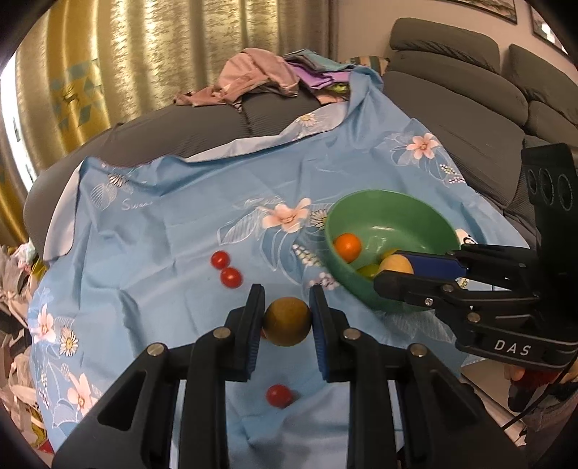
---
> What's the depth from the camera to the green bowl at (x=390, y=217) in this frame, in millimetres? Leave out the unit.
362
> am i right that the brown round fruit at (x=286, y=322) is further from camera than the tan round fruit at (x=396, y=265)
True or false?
false
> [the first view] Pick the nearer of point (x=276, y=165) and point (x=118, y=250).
point (x=118, y=250)
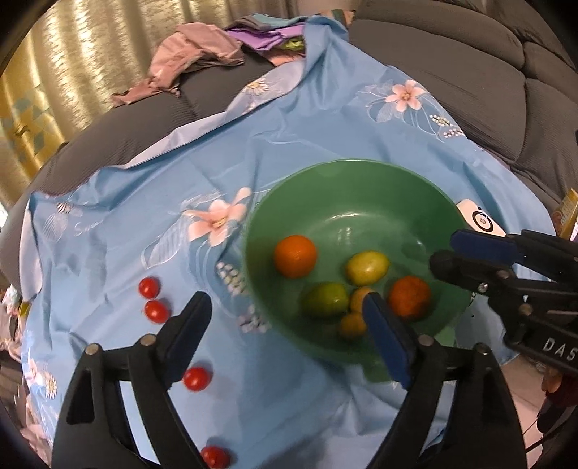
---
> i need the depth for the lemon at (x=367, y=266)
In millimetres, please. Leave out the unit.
200
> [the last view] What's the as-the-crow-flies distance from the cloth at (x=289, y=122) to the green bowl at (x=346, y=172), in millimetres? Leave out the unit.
298
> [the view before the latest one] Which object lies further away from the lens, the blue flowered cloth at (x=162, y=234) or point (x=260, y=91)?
point (x=260, y=91)
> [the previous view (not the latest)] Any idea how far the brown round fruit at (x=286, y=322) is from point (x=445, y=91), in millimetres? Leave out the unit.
1031
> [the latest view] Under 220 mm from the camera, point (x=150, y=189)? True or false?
false
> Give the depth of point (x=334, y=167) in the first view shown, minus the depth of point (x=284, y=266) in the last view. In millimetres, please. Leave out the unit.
342
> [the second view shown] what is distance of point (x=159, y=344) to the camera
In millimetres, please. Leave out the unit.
64
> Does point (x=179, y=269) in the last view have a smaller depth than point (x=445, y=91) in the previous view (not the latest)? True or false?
true
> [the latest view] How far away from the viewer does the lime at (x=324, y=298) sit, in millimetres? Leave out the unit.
190
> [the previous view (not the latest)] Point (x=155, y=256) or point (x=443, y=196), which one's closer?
point (x=155, y=256)
